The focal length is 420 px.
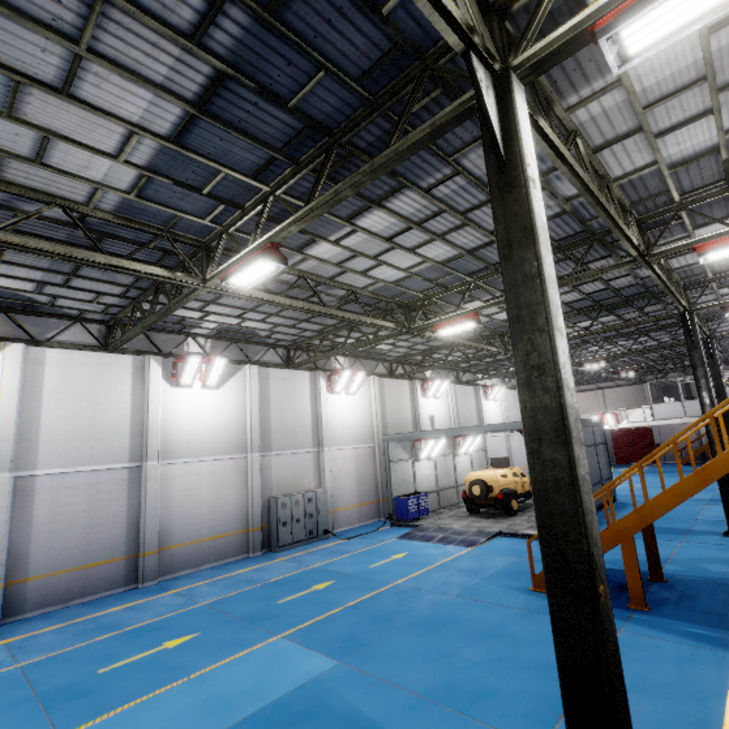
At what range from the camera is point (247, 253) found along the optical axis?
8.65 metres

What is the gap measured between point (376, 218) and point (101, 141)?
527 cm

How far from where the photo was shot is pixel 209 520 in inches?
652

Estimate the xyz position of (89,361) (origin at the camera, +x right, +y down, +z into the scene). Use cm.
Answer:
(-940, -9, 1476)

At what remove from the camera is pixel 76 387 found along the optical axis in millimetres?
14362

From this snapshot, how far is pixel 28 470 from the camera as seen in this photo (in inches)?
517

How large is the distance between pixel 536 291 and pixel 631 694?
21.9ft

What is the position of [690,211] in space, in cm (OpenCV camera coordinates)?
(774, -362, 952)

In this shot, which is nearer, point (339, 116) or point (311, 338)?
point (339, 116)

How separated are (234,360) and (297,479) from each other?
623cm

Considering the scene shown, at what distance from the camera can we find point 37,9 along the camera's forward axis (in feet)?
16.0

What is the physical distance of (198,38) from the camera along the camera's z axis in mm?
5182

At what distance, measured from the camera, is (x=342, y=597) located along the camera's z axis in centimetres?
1165

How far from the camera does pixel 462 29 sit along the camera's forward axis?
405 centimetres

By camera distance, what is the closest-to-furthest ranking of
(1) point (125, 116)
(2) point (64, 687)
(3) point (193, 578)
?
(1) point (125, 116)
(2) point (64, 687)
(3) point (193, 578)

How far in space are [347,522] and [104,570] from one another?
34.8ft

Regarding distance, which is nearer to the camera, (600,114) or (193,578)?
(600,114)

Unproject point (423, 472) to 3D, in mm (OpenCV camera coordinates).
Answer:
(3315, 6044, 23231)

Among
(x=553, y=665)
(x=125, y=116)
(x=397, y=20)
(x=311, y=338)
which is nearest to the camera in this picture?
(x=397, y=20)

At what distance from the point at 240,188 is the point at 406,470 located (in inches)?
682

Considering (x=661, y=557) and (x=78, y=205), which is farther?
(x=661, y=557)

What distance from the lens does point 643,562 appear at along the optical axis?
12.1 m

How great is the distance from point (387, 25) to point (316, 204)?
107 inches
